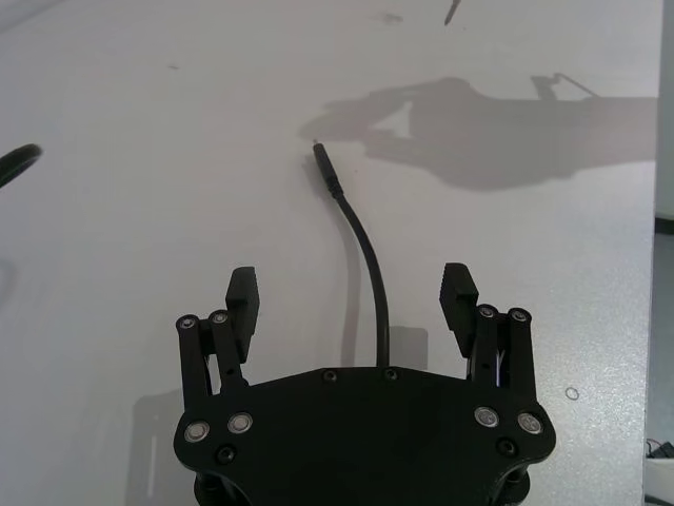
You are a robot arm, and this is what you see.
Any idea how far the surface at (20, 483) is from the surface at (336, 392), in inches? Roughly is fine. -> About 7in, straight-line.
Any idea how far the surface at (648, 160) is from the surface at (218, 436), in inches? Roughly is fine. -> About 11in, straight-line.
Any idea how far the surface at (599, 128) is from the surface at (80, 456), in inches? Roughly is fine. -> About 13in, straight-line.
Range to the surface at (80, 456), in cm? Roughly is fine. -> Looks like 19cm.
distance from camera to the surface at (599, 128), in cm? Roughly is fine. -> Close to 26cm.
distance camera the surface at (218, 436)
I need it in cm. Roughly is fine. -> Roughly 11cm from the viewpoint.
